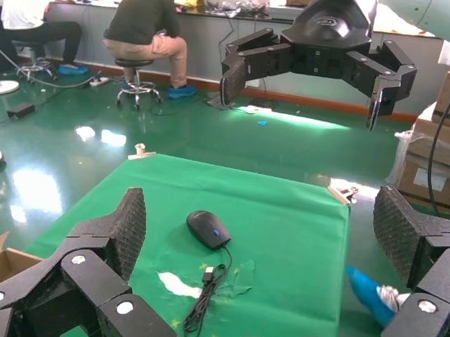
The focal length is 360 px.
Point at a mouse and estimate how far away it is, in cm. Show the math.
Location: (207, 228)
Opposite edges: (197, 239), (218, 218)
Apparent size = √((218 − 197)² + (239 − 218)²) = 30 px
Real size ≈ 5.7 cm
Depth = focal length × real size ÷ apparent size = 360 × 5.7 ÷ 30 = 68.4 cm
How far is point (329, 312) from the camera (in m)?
0.558
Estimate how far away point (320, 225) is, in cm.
72.3
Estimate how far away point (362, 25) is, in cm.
31.8
